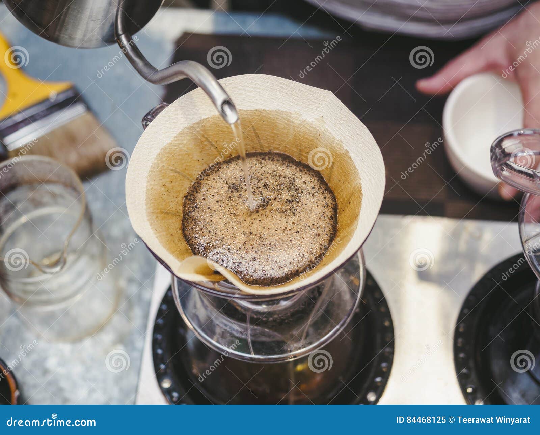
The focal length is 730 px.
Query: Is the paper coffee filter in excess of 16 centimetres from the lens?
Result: Yes.
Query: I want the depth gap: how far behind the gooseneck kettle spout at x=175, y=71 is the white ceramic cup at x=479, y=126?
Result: 17.0 centimetres.
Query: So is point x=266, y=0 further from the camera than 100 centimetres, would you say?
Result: No.
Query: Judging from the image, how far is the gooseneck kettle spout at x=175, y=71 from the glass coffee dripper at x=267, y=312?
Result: 13.9 centimetres.
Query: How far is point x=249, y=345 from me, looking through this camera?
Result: 38.0 centimetres.
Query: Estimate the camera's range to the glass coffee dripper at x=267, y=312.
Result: 38.9 centimetres.
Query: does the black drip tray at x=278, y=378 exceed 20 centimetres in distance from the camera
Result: Yes.
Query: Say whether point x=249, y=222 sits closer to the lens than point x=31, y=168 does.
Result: Yes.
